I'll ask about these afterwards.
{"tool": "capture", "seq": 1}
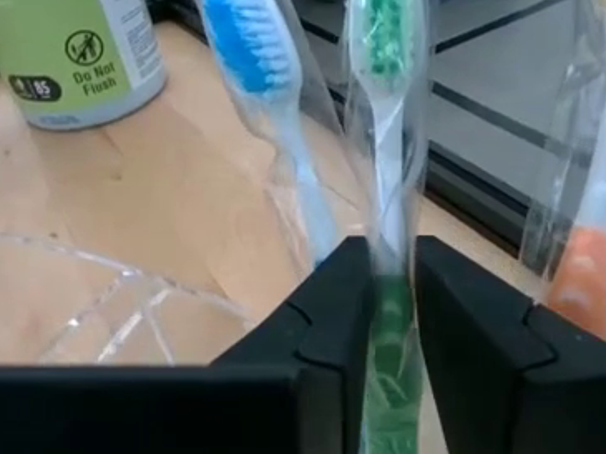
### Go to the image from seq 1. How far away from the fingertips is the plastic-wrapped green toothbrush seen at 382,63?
3.8 centimeters

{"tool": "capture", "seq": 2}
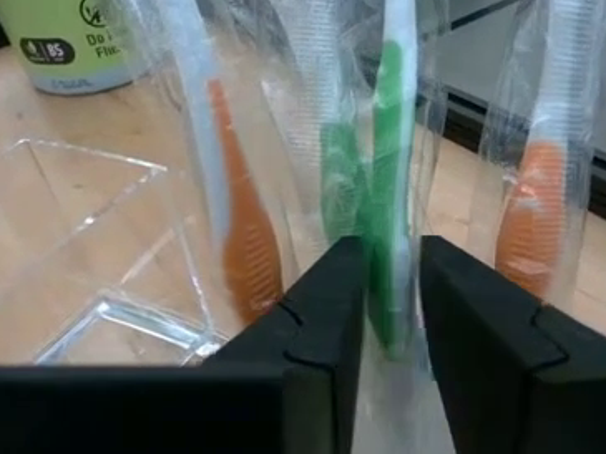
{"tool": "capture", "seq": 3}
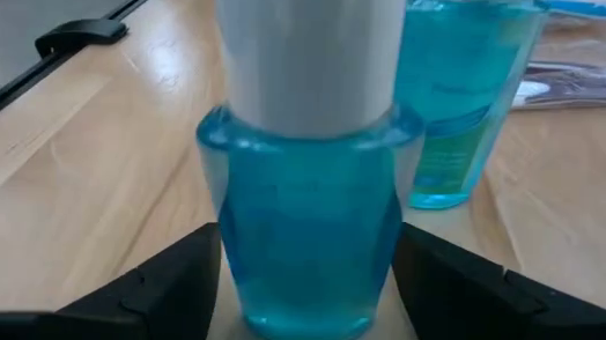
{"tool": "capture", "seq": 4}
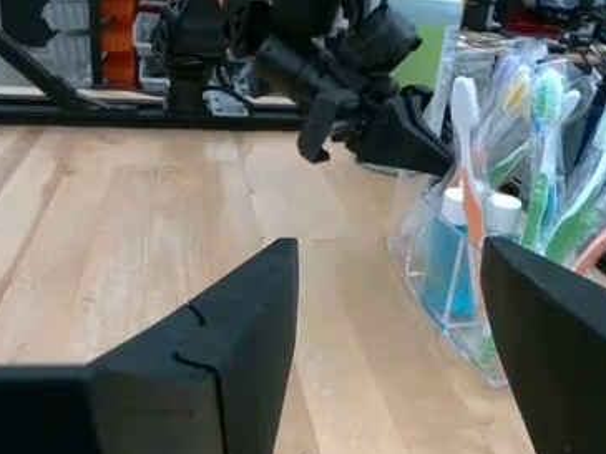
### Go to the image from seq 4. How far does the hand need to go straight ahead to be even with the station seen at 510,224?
17.6 centimeters

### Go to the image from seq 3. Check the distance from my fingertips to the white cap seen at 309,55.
6.7 centimeters

